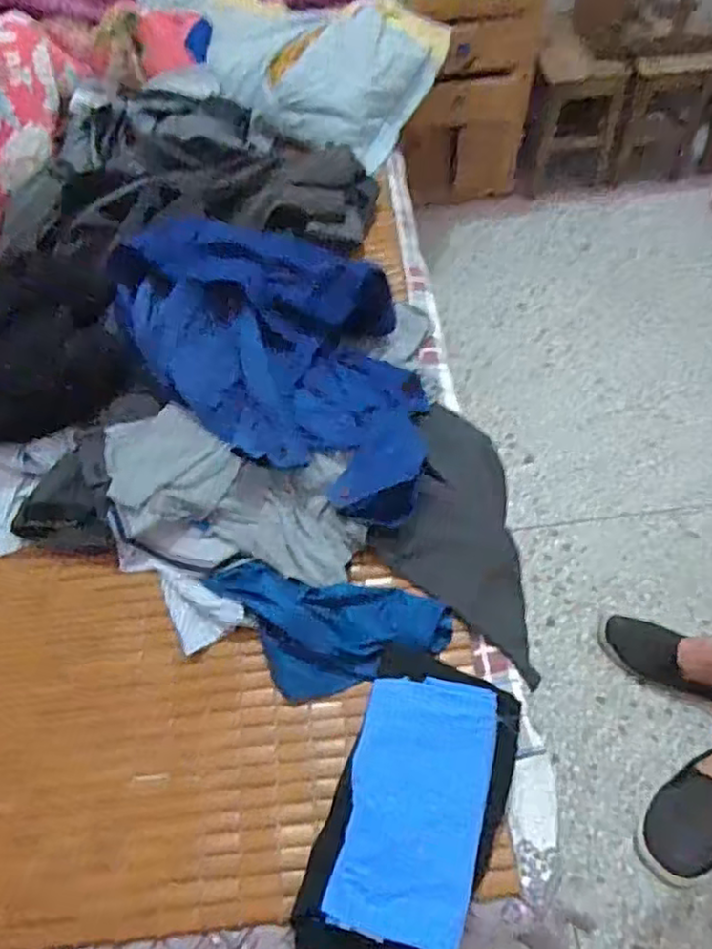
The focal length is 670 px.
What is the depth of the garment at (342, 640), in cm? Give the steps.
Edge pixels: (203, 583), (452, 631)
Actual size ≈ 31.4 cm
Apparent size = √((452 − 203)² + (631 − 583)²) = 254 px
Depth = focal length × actual size ÷ apparent size = 670 × 31.4 ÷ 254 = 82.8 cm
